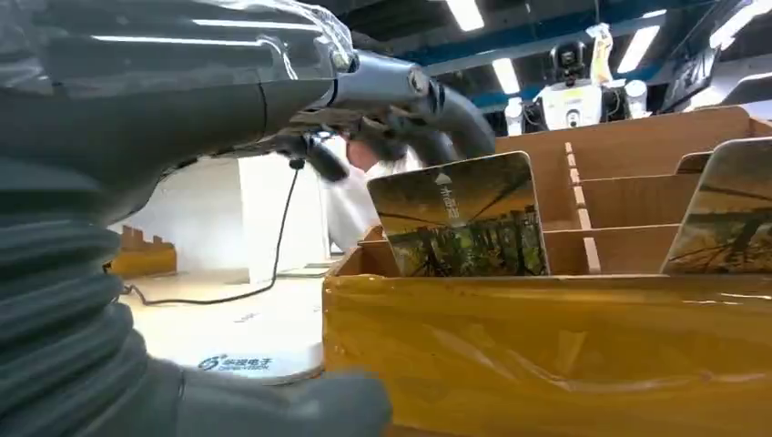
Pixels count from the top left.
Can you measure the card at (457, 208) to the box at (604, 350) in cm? 6.3 cm
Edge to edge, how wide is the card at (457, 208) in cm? 5.1 cm
